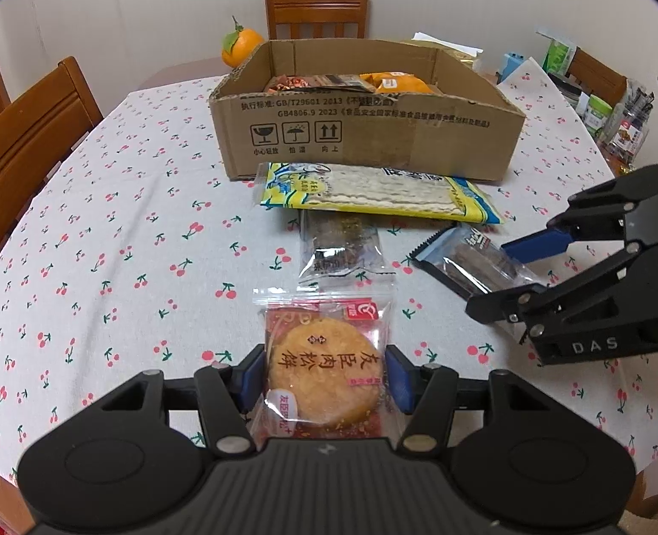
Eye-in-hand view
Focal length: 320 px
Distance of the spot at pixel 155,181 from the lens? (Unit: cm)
Depth: 26.5 cm.
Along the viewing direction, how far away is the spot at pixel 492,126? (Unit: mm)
About 216 mm from the camera.
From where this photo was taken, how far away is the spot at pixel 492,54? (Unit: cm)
Approximately 104.4 cm.
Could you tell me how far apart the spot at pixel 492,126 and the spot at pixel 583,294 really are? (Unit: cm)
That's roughly 17.2 cm.
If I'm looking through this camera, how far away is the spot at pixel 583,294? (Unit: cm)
10.2 cm.
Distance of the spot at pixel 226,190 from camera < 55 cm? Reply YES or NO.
YES
